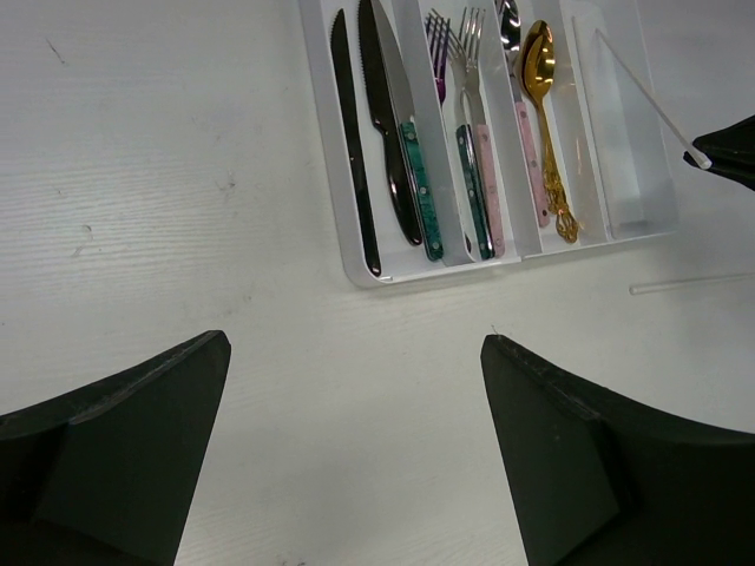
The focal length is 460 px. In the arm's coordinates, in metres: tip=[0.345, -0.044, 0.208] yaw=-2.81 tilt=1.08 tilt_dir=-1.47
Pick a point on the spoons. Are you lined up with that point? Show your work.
Spoons: at (539, 76)
Going straight down, the gripper lands at: (256, 351)
Offset right in the image: about 0.237 m
Offset up in the image: about 0.254 m
Image right, in the arm's axes = (cos(yaw), sin(yaw)) = (cos(-2.81), sin(-2.81)) = (-0.946, -0.326)
Image up, in the arm's axes = (-sin(yaw), cos(yaw)) = (0.326, -0.946)
Move = offset right * image right + offset up * image up = 0.237 * (-0.946, -0.326) + 0.254 * (0.326, -0.946) = (-0.141, -0.318) m
Target = tip + move = (0.345, -0.044) + (-0.141, -0.318) = (0.204, -0.362) m
Distance to move = sqrt((-0.141)^2 + (-0.318)^2) = 0.348 m
Lined up (within 0.02 m)? 0.348 >= 0.02, so no
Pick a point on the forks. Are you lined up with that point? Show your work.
Forks: at (474, 85)
Going straight down, the gripper lands at: (256, 351)
Offset right in the image: about 0.174 m
Offset up in the image: about 0.234 m
Image right, in the arm's axes = (cos(yaw), sin(yaw)) = (cos(-2.81), sin(-2.81)) = (-0.946, -0.326)
Image up, in the arm's axes = (-sin(yaw), cos(yaw)) = (0.326, -0.946)
Move = offset right * image right + offset up * image up = 0.174 * (-0.946, -0.326) + 0.234 * (0.326, -0.946) = (-0.088, -0.278) m
Target = tip + move = (0.345, -0.044) + (-0.088, -0.278) = (0.257, -0.322) m
Distance to move = sqrt((-0.088)^2 + (-0.278)^2) = 0.292 m
Lined up (within 0.02 m)? 0.292 >= 0.02, so no
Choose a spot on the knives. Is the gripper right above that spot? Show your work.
Knives: at (393, 157)
Going straight down, the gripper lands at: (256, 351)
Offset right in the image: about 0.098 m
Offset up in the image: about 0.156 m
Image right, in the arm's axes = (cos(yaw), sin(yaw)) = (cos(-2.81), sin(-2.81)) = (-0.946, -0.326)
Image up, in the arm's axes = (-sin(yaw), cos(yaw)) = (0.326, -0.946)
Move = offset right * image right + offset up * image up = 0.098 * (-0.946, -0.326) + 0.156 * (0.326, -0.946) = (-0.042, -0.180) m
Target = tip + move = (0.345, -0.044) + (-0.042, -0.180) = (0.303, -0.224) m
Distance to move = sqrt((-0.042)^2 + (-0.180)^2) = 0.185 m
Lined up (within 0.02 m)? 0.185 >= 0.02, so no
